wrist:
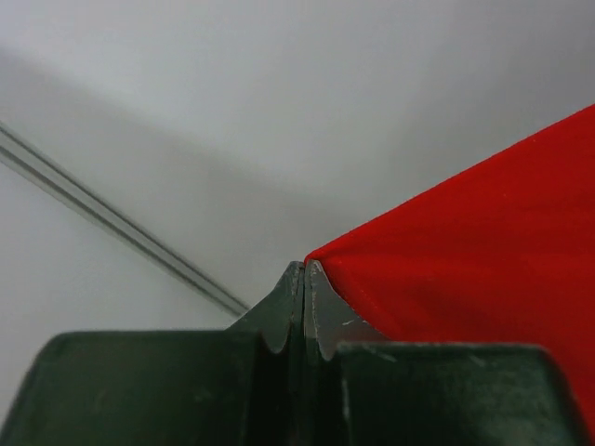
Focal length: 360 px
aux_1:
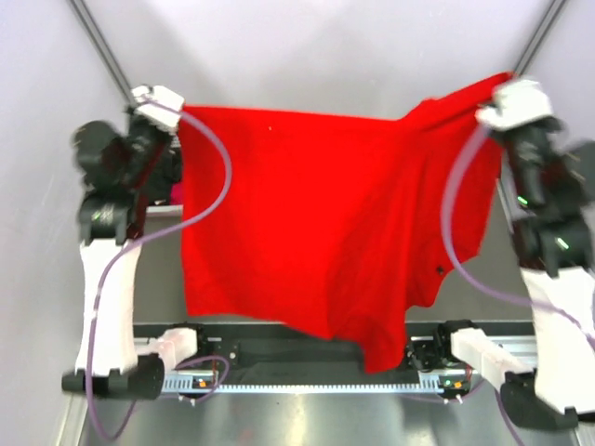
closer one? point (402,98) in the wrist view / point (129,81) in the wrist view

point (129,81) in the wrist view

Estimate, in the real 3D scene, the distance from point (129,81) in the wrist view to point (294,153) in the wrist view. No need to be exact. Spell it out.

twenty-six centimetres

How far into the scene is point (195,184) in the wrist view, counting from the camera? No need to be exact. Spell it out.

fifty-nine centimetres

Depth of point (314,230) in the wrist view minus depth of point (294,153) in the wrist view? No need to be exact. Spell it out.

eleven centimetres

